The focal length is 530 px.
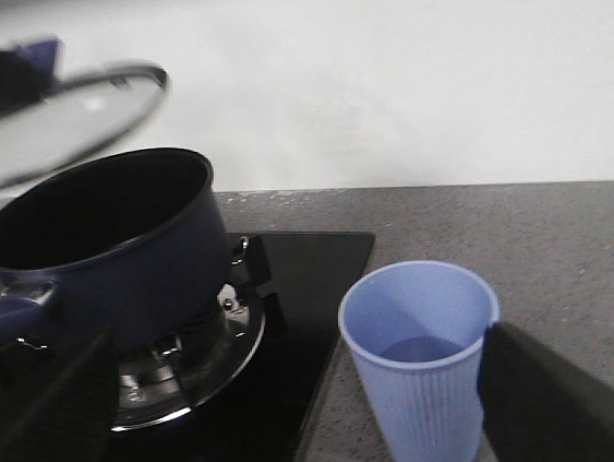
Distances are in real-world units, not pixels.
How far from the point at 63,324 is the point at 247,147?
1.144ft

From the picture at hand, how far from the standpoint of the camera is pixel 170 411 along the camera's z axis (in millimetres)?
383

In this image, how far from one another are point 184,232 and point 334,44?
28.8cm

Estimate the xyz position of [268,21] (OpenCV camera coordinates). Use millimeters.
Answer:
(-39, -214, 544)

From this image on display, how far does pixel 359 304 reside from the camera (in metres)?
0.31

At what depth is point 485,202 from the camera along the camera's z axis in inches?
21.42

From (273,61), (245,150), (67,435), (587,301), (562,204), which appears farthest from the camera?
(245,150)

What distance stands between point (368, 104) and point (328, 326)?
25.0 centimetres

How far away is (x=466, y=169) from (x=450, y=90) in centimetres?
9.1

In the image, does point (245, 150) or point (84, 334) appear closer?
point (84, 334)

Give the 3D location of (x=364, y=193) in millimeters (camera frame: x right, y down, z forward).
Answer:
(66, -42, 608)

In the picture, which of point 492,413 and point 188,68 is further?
point 188,68

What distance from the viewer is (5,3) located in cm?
62.2

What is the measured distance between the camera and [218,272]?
39.1 cm

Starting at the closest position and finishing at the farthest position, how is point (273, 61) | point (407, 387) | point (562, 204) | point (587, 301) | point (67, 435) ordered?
point (67, 435)
point (407, 387)
point (587, 301)
point (562, 204)
point (273, 61)

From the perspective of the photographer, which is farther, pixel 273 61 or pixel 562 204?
pixel 273 61

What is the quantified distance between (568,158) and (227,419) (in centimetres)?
41.0

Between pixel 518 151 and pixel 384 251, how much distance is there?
0.18 metres

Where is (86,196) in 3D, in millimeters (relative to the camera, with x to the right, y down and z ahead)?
(-186, -30, 451)

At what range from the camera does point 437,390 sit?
262mm

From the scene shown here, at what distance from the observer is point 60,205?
43.5 centimetres

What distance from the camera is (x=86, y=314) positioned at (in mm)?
335

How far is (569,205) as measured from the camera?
1.675 ft
